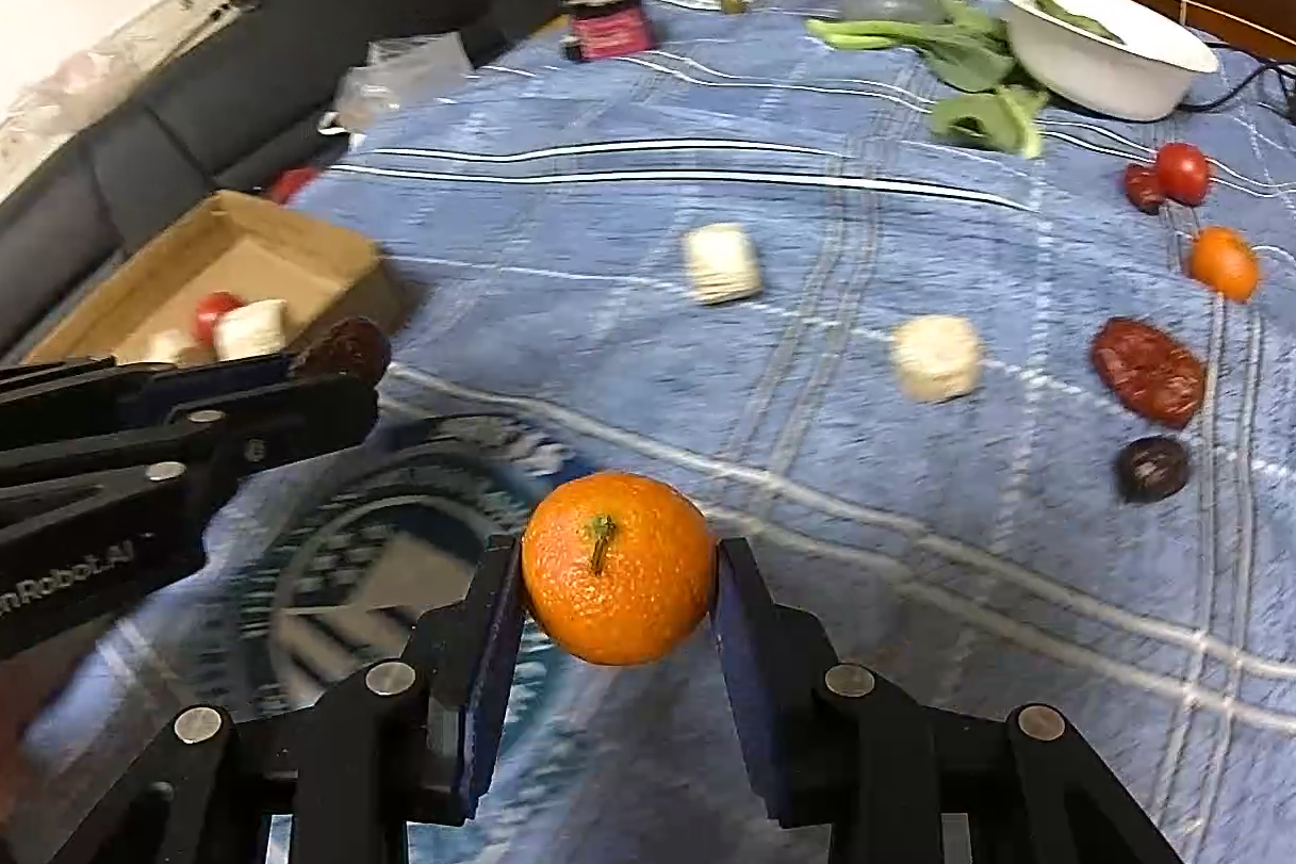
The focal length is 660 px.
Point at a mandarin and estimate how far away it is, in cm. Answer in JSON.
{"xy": [619, 568], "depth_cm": 10.3}
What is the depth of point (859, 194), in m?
0.233
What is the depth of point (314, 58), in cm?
97.0
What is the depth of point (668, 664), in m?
0.154
